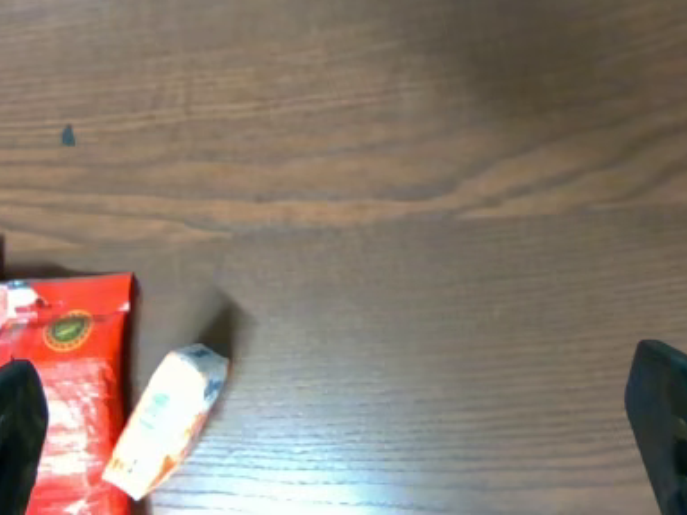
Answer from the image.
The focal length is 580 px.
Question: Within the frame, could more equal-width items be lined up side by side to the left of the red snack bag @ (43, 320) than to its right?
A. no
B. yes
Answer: A

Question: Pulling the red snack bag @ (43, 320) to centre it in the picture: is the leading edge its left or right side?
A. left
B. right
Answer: B

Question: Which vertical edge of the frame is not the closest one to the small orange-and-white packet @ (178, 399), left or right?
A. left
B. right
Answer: B

